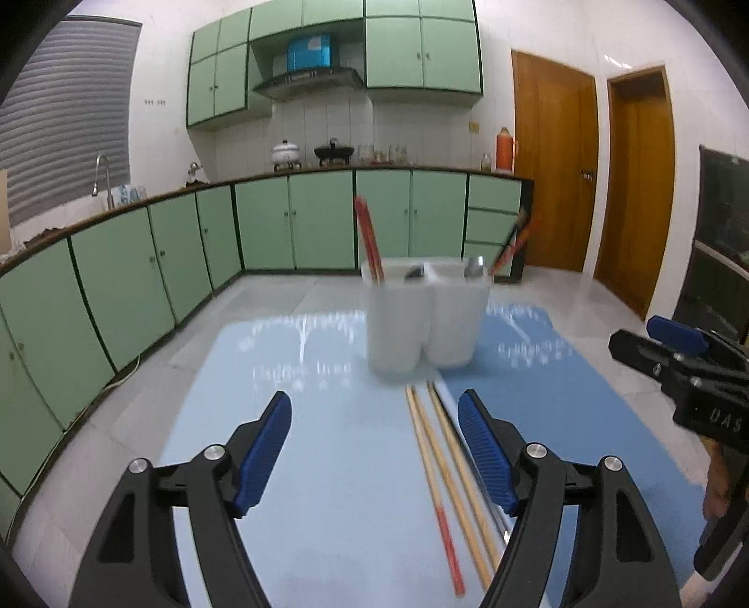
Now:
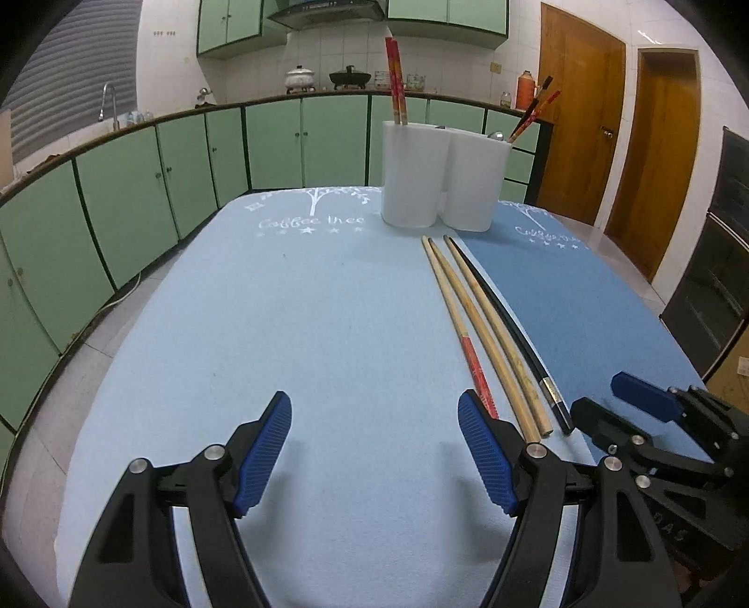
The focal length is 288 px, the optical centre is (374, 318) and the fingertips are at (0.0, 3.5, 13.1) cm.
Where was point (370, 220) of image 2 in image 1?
[356, 366]
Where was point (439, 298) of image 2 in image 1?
[419, 465]
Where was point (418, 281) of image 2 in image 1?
[401, 446]
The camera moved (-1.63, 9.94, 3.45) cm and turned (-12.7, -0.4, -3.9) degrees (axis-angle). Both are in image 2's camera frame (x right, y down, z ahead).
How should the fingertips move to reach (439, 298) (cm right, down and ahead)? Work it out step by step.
In image 1: (419, 465)
Lens distortion: too large to triangulate
Depth ≈ 22.9 cm
Right of the camera = (x - centre x) × depth / focal length = (439 - 374) × 22.9 / 288 = 5.2 cm
Down from the camera = (y - centre y) × depth / focal length = (298 - 318) × 22.9 / 288 = -1.6 cm
From the fingertips = (right, down, depth) - fingertips = (5.2, -1.6, 22.9) - (0.0, 3.5, 13.1) = (5.2, -5.1, 9.8) cm
If I closed now, would that point be between the fingertips? no
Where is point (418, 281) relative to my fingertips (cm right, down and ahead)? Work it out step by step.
In image 1: (401, 446)
Lens distortion: too large to triangulate
Depth ≈ 24.6 cm
Right of the camera = (x - centre x) × depth / focal length = (418 - 374) × 24.6 / 288 = 3.8 cm
Down from the camera = (y - centre y) × depth / focal length = (281 - 318) × 24.6 / 288 = -3.2 cm
From the fingertips = (right, down, depth) - fingertips = (3.8, -3.2, 24.6) - (0.0, 3.5, 13.1) = (3.8, -6.7, 11.5) cm
If I closed now, would that point be between the fingertips? no
